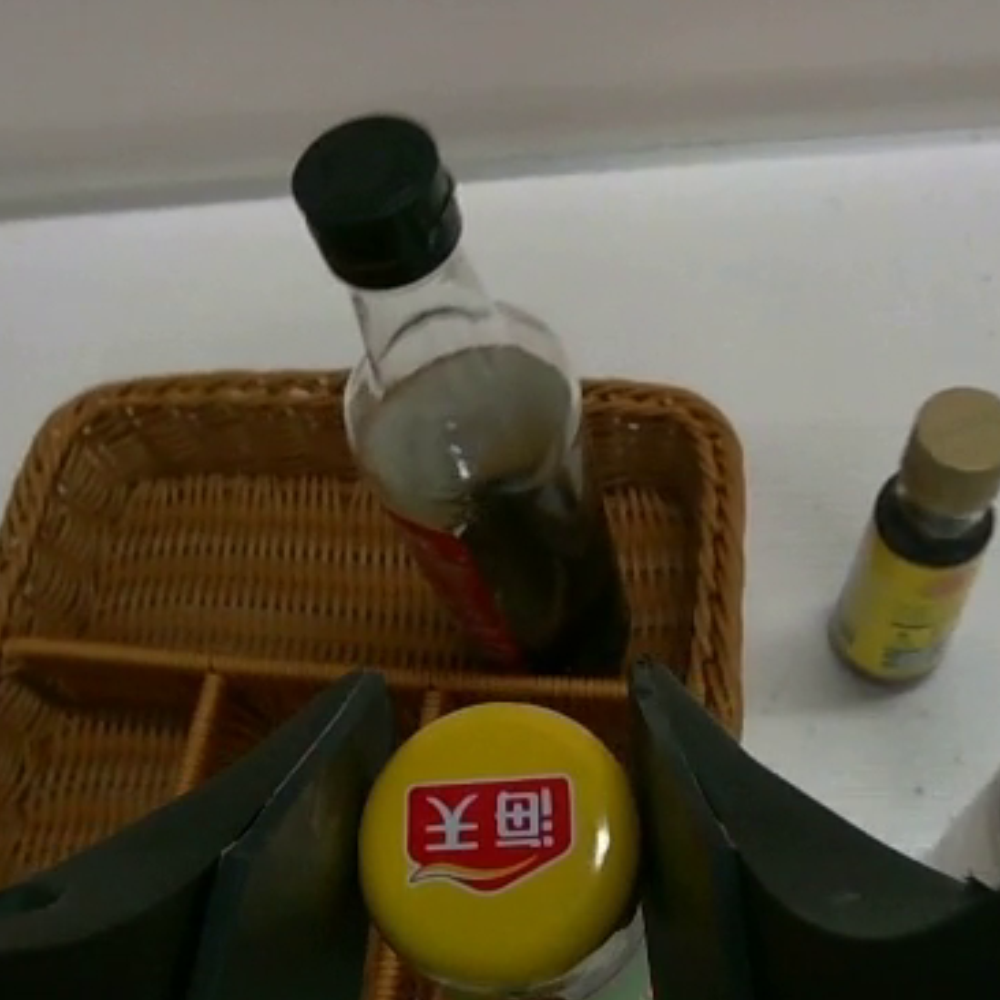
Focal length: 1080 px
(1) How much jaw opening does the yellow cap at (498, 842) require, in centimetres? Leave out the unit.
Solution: 3.0
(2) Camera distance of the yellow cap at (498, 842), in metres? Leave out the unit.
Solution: 0.110
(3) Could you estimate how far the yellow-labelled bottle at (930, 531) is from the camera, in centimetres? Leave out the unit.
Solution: 32.3
